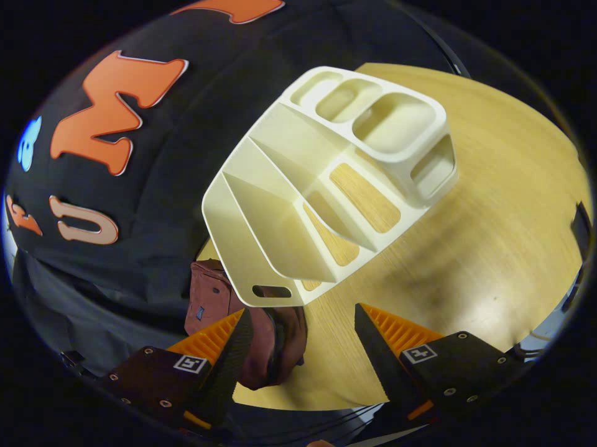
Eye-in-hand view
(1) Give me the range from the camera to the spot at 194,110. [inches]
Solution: Relative to the camera, the spot at 194,110 sits at a depth of 13.8 inches.
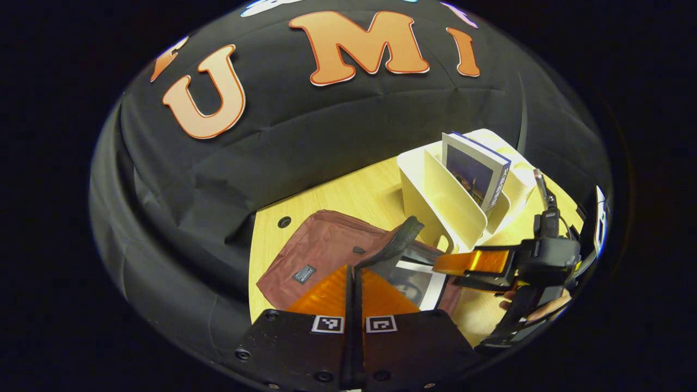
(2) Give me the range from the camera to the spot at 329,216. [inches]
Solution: Relative to the camera, the spot at 329,216 sits at a depth of 15.6 inches.
